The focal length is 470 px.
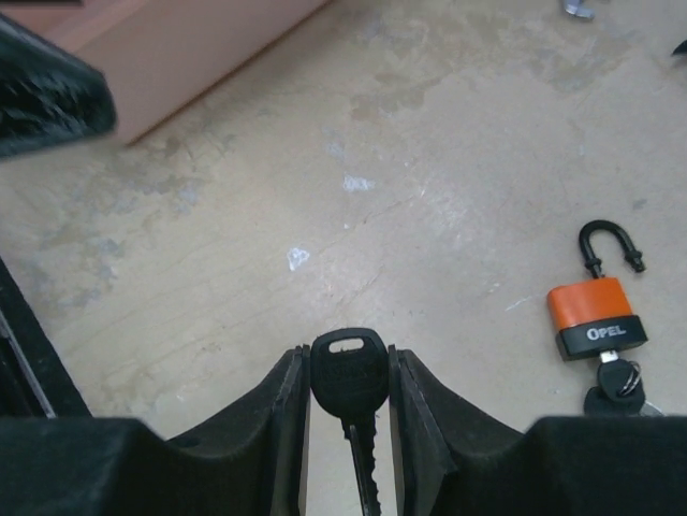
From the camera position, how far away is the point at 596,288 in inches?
10.57

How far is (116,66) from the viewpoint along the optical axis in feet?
1.071

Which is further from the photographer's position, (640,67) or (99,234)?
(99,234)

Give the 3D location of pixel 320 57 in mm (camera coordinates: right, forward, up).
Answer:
(-19, 395, 169)

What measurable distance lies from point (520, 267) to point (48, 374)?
1.130ft

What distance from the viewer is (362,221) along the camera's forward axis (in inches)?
13.23

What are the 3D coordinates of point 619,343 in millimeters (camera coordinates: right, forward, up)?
(154, 252, -48)

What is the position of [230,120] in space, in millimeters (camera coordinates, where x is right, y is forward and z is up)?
(-94, 391, 113)

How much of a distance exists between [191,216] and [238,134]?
7.8 centimetres

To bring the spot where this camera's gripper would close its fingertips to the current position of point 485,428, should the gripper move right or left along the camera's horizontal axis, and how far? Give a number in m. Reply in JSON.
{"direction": "right", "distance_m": 0.021}

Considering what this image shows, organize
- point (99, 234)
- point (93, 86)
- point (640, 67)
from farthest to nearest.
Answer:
1. point (99, 234)
2. point (640, 67)
3. point (93, 86)

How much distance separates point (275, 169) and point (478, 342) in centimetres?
19.9

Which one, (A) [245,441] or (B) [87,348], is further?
(B) [87,348]

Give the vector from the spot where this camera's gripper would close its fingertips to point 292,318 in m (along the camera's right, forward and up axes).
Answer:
(-0.038, 0.174, -0.014)

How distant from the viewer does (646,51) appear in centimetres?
33.8

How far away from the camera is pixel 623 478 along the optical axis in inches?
1.21

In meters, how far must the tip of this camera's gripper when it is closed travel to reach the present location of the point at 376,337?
0.009

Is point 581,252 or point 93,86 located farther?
point 581,252

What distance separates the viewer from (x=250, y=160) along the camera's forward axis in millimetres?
373

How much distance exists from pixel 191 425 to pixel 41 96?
0.264m

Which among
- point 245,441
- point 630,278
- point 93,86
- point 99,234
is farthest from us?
point 99,234

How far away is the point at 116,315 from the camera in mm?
350

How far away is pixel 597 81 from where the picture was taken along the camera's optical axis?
33.8 cm

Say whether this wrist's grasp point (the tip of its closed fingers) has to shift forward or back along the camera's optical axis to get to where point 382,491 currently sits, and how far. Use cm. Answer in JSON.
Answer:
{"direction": "forward", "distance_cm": 12.6}

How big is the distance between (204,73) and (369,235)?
0.640 feet

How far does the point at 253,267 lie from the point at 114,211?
135mm

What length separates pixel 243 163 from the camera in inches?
14.70
